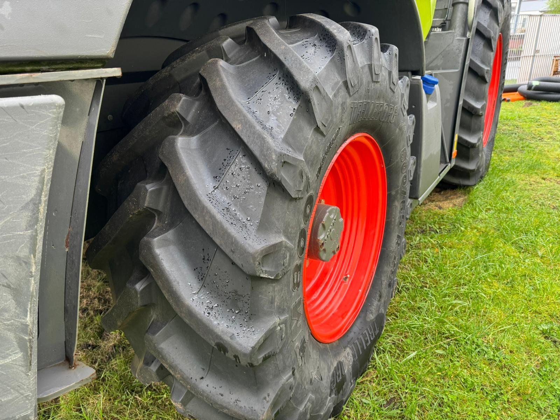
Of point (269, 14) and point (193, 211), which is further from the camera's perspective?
point (269, 14)

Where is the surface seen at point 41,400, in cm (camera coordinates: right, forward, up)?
(-45, 84, -36)

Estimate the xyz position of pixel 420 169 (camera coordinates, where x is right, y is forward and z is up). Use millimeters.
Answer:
(663, 2109, 190)

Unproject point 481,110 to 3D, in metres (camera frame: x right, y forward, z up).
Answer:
(1.29, 2.86, 0.64)

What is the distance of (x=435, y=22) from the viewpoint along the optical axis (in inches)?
103

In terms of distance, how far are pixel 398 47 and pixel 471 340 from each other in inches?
49.1

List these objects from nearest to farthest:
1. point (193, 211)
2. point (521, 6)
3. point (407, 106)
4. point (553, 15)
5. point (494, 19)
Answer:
1. point (193, 211)
2. point (407, 106)
3. point (494, 19)
4. point (553, 15)
5. point (521, 6)

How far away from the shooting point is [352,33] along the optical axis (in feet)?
4.41

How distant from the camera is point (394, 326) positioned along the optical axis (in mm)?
1925

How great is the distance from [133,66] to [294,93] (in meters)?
0.64

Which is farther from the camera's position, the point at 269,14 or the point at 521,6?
the point at 521,6

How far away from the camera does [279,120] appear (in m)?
0.98

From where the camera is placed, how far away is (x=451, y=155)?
2.67 metres

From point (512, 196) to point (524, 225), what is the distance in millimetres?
475

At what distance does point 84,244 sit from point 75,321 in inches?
47.4

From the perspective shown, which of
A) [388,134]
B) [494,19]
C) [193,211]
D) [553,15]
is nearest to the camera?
[193,211]

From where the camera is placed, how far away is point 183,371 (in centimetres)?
103

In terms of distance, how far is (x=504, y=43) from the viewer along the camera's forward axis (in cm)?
346

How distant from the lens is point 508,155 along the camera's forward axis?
13.2ft

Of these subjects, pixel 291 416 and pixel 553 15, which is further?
pixel 553 15

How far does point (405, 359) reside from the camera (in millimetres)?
1753

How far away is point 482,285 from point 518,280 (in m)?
0.20

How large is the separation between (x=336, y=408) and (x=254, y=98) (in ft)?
3.53
